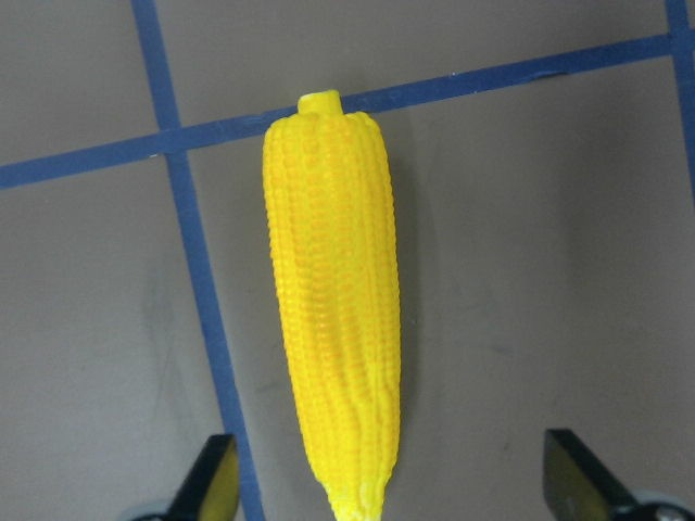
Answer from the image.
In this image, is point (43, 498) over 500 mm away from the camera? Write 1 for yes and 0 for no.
0
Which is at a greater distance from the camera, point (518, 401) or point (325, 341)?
point (518, 401)
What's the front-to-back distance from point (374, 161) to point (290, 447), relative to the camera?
47 mm
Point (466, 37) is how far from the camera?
223 mm
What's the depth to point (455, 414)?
239 mm
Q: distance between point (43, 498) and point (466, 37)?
287 mm
